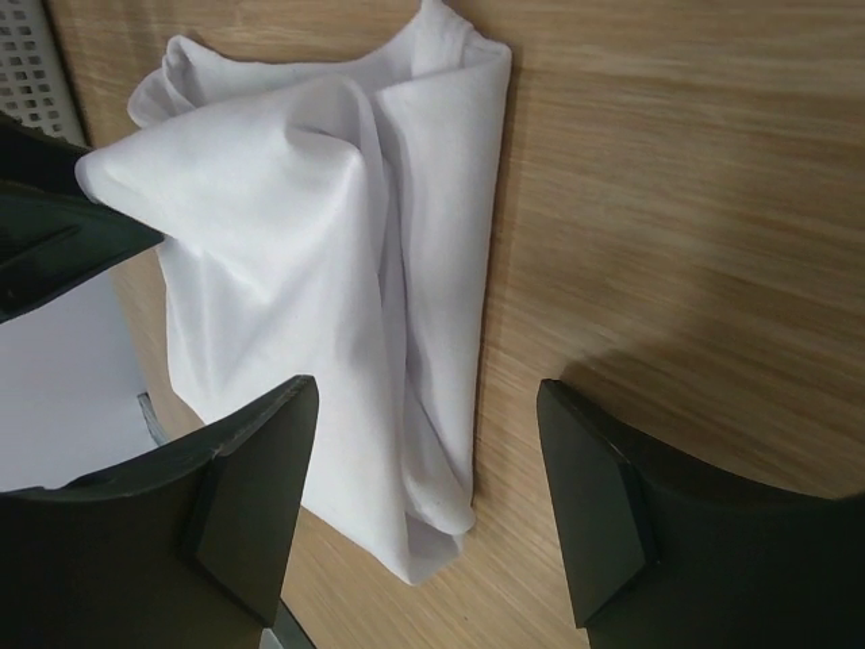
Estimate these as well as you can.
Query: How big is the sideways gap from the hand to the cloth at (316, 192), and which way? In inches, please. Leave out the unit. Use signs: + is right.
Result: -1.2
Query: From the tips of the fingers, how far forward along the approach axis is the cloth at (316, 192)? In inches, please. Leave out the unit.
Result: 1.7
